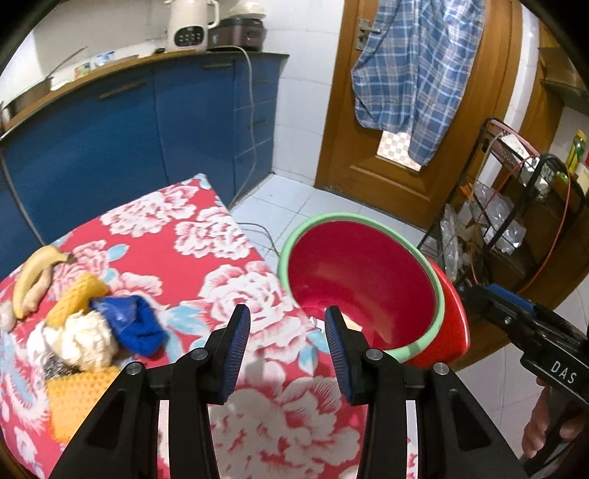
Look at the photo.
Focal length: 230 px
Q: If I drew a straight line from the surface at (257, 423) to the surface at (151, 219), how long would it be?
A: That's roughly 12 inches.
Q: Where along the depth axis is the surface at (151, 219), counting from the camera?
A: That's 12 inches.
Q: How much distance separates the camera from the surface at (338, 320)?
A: I'd say 4 inches.
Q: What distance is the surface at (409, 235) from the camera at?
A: Approximately 46 inches.
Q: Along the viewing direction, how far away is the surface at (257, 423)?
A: I'd estimate 6 inches.
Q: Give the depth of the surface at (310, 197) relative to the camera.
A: It's about 51 inches away.
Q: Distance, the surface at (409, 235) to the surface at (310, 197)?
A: Best guess: 25 inches.
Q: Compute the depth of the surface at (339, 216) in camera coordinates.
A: Looks like 14 inches.
